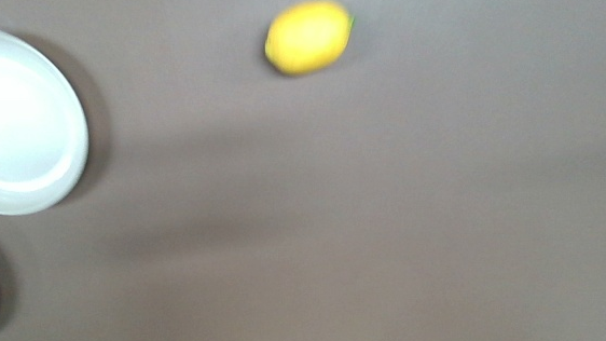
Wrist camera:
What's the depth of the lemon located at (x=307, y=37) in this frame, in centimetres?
39.0 centimetres.

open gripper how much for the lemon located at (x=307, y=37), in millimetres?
63 millimetres.

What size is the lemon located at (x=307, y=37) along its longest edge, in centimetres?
9.2 centimetres.

